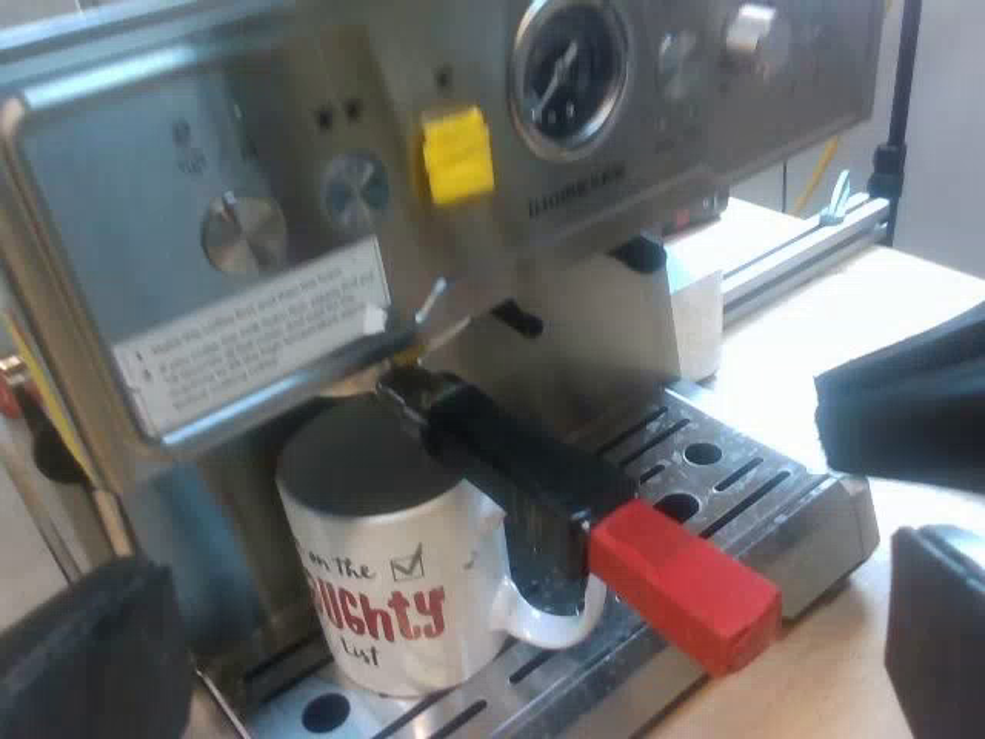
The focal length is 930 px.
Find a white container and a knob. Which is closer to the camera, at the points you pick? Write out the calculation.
White container: pixel (696, 316), depth ≈ 59.0 cm
Knob: pixel (243, 233), depth ≈ 21.4 cm
Compare the depths: 21.4 < 59.0
Answer: knob
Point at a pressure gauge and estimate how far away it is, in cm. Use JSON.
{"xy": [570, 70], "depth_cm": 26.1}
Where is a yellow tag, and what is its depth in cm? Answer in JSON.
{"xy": [457, 154], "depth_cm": 23.9}
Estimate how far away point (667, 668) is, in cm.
38.6
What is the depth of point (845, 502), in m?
0.442
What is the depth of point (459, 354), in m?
0.417
